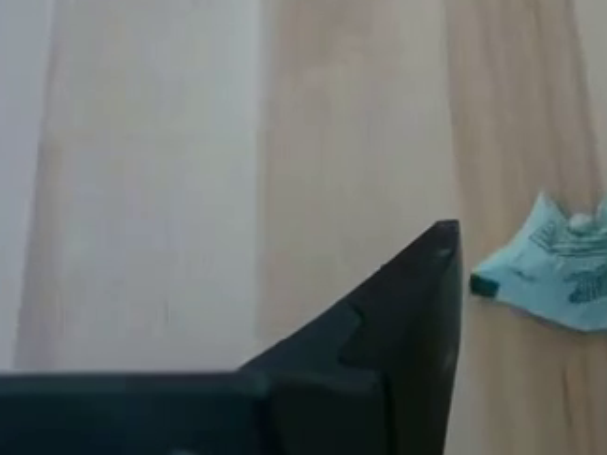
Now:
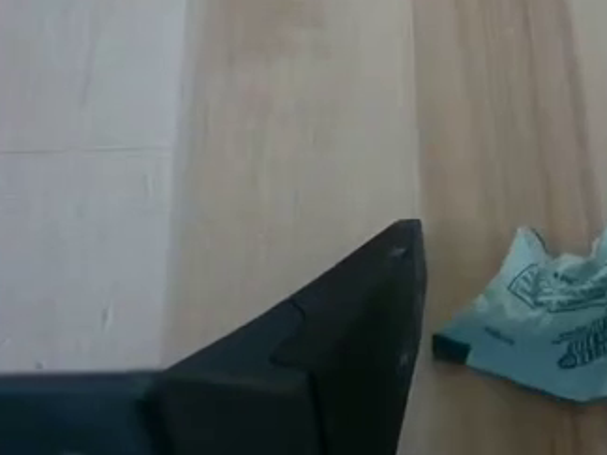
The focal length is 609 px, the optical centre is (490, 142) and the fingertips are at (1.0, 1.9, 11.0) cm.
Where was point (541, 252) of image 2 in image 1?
[557, 212]
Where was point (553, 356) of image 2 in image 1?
[565, 292]
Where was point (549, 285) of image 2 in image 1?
[563, 236]
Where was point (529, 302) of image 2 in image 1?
[546, 248]
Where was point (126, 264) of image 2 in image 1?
[224, 238]
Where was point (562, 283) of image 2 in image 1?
[574, 236]
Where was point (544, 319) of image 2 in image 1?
[558, 262]
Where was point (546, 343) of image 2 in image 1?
[559, 281]
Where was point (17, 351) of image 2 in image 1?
[146, 305]
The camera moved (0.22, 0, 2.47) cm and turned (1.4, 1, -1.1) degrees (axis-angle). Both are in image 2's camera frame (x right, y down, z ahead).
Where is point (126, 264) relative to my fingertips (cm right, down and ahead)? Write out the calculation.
Match in image 1: (224, 238)
Lens distortion: small
With the camera's turn undone = (224, 238) rotated by (-1.4, -1, 1.1) degrees = (208, 249)
Shift in x = 208 - 126 = 82 px
Pixels from centre = 208 - 490 = -282 px
Depth = (focal length × move right - pixels from centre × move ahead) / shift = (609 × 0.22 - (-282) × 2.47) / 82 = (133.98 - (-696.54)) / 82 = 830.52 / 82 = 10.1 cm
Right of the camera = (x - centre x) × depth / focal length = (126 - 490) × 10.1 / 609 = -6.0 cm
Down from the camera = (y - centre y) × depth / focal length = (264 - 142) × 10.1 / 609 = 2.0 cm
Offset = (right, down, depth) - fingertips = (-6.0, 2.0, 10.1) - (1.0, 1.9, 11.0) = (-7.0, 0.1, -0.9) cm
If I closed now, would that point be between the fingertips? no
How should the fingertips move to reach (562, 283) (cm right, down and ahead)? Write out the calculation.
Match in image 1: (574, 236)
Lens distortion: small
With the camera's turn undone = (574, 236) rotated by (-1.4, -1, 1.1) degrees = (562, 253)
Shift in y = 253 - 283 = -30 px
Pixels from centre = 253 - 142 = 111 px
Depth = (focal length × move down - pixels from centre × move ahead) / shift = (609 × 0 - 111 × 2.47) / (-30) = (0 - 274.17) / (-30) = -274.17 / (-30) = 9.1 cm
Right of the camera = (x - centre x) × depth / focal length = (562 - 490) × 9.1 / 609 = 1.1 cm
Down from the camera = (y - centre y) × depth / focal length = (283 - 142) × 9.1 / 609 = 2.1 cm
Offset = (right, down, depth) - fingertips = (1.1, 2.1, 9.1) - (1.0, 1.9, 11.0) = (0.1, 0.2, -1.9) cm
If I closed now, would that point be between the fingertips? yes
